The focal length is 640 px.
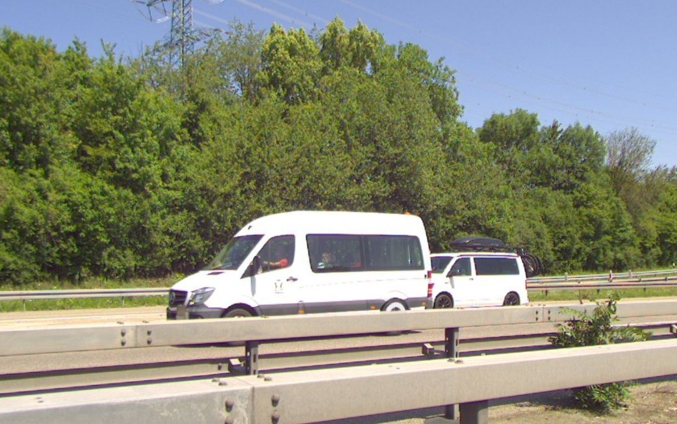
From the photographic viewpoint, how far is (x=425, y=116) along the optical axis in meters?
46.0

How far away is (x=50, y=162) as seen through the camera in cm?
2924

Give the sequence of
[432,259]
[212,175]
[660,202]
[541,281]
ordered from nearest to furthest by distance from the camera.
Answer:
[432,259]
[541,281]
[212,175]
[660,202]

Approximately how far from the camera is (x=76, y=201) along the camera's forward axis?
96.4 ft

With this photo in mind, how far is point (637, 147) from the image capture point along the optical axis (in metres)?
67.6

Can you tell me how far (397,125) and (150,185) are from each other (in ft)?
53.6

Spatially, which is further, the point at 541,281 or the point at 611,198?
the point at 611,198

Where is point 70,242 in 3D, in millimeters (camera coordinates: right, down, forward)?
(-12578, 1393, 29432)

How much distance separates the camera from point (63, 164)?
2967 centimetres

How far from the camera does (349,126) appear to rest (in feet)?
132

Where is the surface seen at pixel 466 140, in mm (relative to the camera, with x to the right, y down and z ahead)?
(10781, -5716, 55136)

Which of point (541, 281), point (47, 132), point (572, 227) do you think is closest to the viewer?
point (541, 281)

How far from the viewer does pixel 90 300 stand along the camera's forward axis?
26294mm

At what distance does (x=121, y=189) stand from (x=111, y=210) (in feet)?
3.83

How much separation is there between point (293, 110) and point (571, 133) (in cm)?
3763

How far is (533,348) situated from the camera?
6.91 meters

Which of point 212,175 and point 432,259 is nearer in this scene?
point 432,259

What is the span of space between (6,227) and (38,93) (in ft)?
21.8

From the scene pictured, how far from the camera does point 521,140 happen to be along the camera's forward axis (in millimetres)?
63175

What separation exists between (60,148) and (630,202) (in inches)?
2292

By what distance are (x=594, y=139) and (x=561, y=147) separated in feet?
10.9

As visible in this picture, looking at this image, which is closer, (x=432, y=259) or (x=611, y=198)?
(x=432, y=259)

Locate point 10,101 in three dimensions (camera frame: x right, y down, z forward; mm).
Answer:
(-15744, -5072, 30222)
